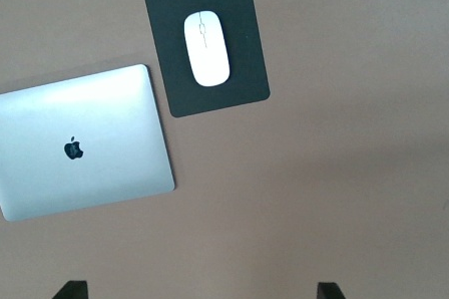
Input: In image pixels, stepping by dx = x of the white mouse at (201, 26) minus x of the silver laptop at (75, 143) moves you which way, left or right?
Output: Right
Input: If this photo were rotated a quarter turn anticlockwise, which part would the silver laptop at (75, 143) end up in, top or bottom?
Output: Bottom
